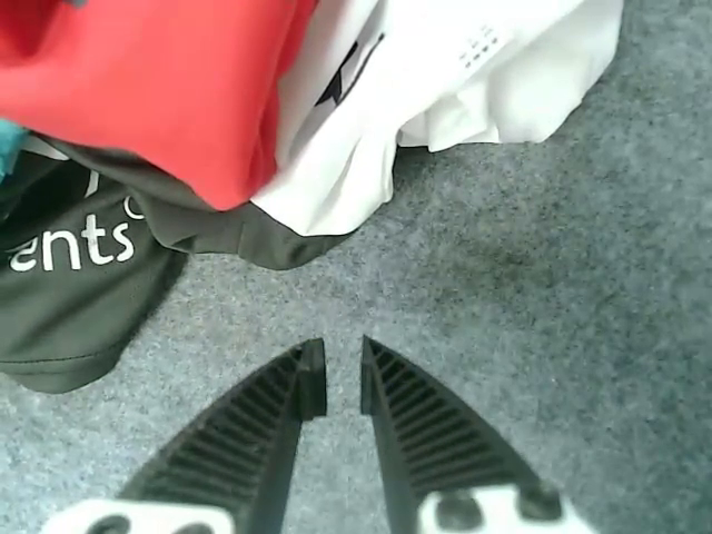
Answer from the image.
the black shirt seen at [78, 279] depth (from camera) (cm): 18
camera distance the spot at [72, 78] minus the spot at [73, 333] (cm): -9
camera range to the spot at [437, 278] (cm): 20
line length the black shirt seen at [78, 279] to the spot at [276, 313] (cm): 7
